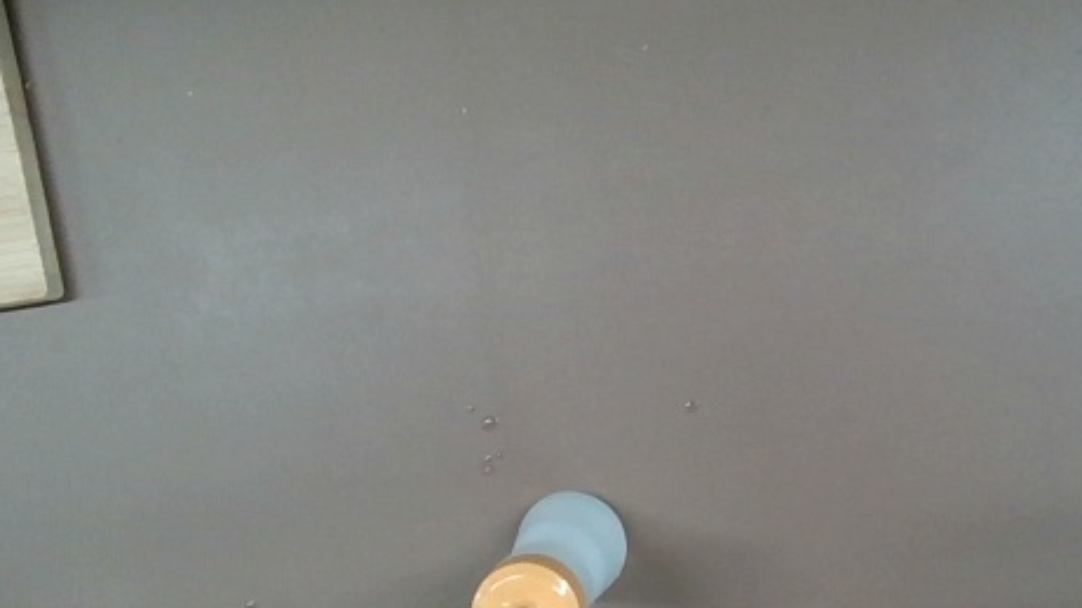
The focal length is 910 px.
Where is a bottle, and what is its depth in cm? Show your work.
Location: (566, 557)
Opposite edges: (511, 554), (587, 605)
Size in the image = sqrt((587 - 511)^2 + (605 - 554)^2) = 92 px
Actual size: about 4.5 cm
Distance from the camera = focal length * actual size / size in the image = 910 * 4.5 / 92 = 44.5 cm
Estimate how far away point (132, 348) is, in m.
0.592
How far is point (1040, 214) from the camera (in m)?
0.561
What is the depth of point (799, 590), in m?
0.592
